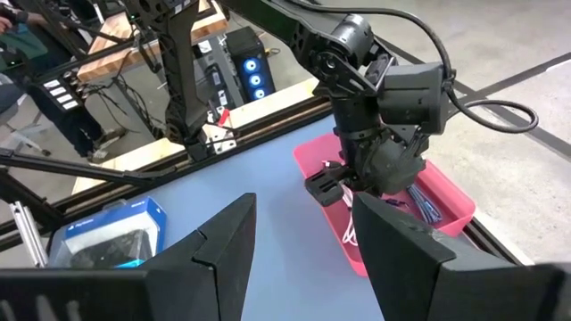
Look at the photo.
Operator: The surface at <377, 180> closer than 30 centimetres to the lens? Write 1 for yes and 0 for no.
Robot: 0
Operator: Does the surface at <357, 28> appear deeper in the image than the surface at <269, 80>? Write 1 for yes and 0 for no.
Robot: 0
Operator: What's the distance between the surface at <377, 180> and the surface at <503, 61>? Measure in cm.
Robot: 239.1 centimetres.
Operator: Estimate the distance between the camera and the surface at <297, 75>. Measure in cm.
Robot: 260.2 centimetres.
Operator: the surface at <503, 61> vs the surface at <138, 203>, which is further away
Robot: The surface at <503, 61>.
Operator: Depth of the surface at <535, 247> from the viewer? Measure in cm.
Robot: 115.1 centimetres.
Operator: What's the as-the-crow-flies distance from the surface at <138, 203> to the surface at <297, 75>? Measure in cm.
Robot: 225.2 centimetres.
